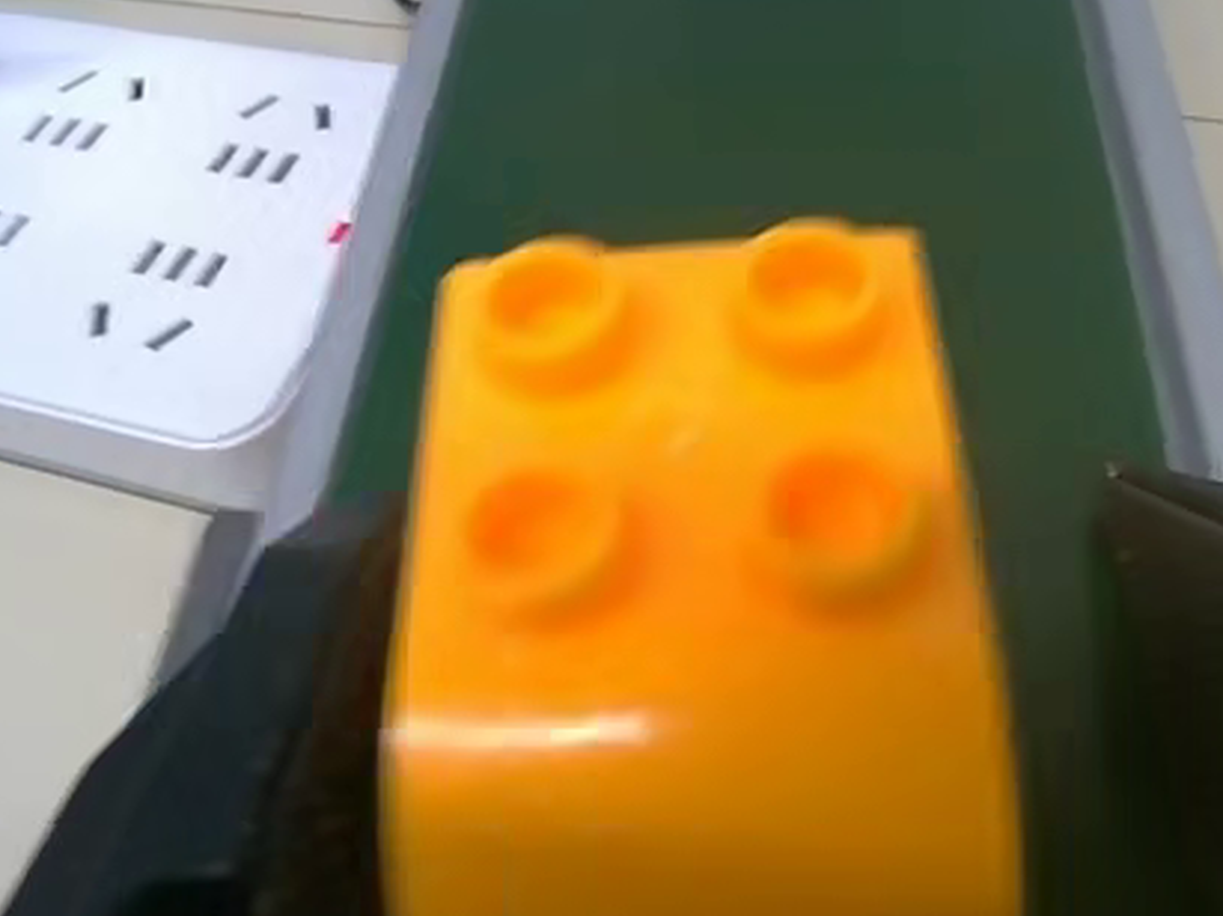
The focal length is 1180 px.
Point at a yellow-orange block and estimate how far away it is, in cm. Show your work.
Position in the image: (694, 694)
Edge pixels: (390, 676), (1000, 657)
Size in the image = sqrt((1000 - 390)^2 + (676 - 657)^2) = 610 px
Actual size: about 3.6 cm
Distance = focal length * actual size / size in the image = 1180 * 3.6 / 610 = 7.0 cm
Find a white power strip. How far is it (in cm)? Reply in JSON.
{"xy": [43, 248], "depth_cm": 20.7}
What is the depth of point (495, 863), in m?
0.065
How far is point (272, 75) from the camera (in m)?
0.236
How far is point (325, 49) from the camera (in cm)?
28.1
